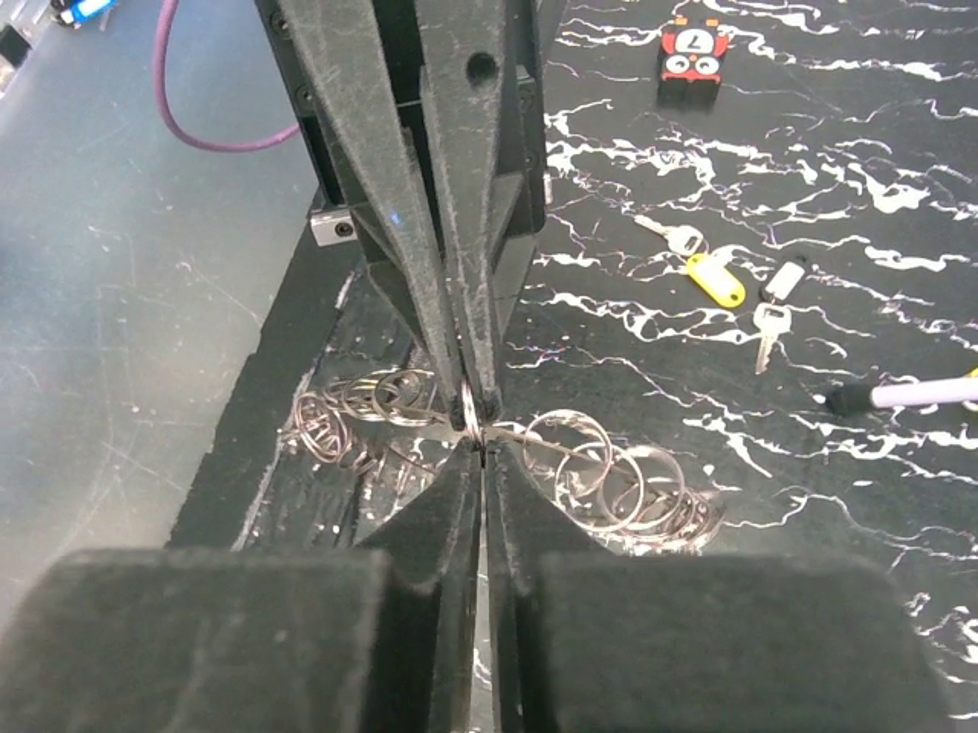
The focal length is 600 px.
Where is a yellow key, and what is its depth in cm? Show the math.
Pixel: (705, 268)
Endpoints: (692, 256), (740, 303)
Size in pixels = √((740 − 692)² + (303 − 256)²) = 67 px
True size ≈ 4.9 cm
Depth = focal length × true size ÷ size in pixels = 600 × 4.9 ÷ 67 = 43.9 cm
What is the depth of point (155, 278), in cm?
50.1
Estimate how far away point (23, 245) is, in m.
0.532
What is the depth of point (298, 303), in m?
0.475
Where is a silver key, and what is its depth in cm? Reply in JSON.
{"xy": [772, 319], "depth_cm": 42.2}
